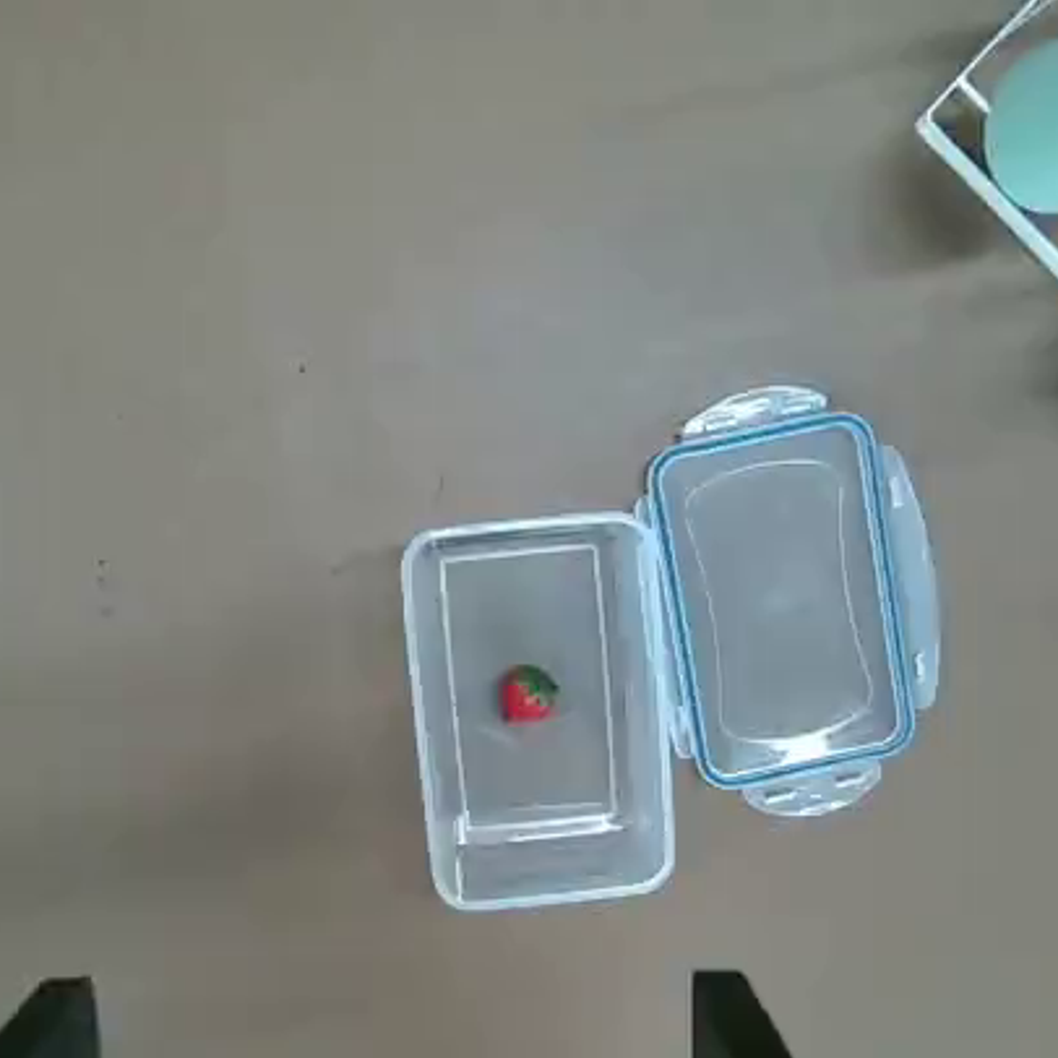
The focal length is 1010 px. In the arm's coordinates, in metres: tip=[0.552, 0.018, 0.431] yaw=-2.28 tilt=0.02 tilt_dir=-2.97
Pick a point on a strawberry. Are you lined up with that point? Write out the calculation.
Strawberry: at (527, 689)
Going straight down, the gripper lands at: (433, 626)
Gap right in the image ≈ 0.052 m
Gap up in the image ≈ -0.032 m
Image right, in the arm's axes = (cos(yaw), sin(yaw)) = (cos(-2.28), sin(-2.28)) = (-0.651, -0.759)
Image up, in the arm's axes = (-sin(yaw), cos(yaw)) = (0.759, -0.651)
Move = gap right × image right + gap up × image up = 0.052 × (-0.651, -0.759) + (-0.032) × (0.759, -0.651) = (-0.058, -0.019) m
Goal = tip + move = (0.552, 0.018) + (-0.058, -0.019) = (0.494, -0.001) m
Length of the move = √((-0.058)² + (-0.019)²) = 0.061 m
Lined up (within 0.02 m)? 0.061 ≥ 0.02, so no
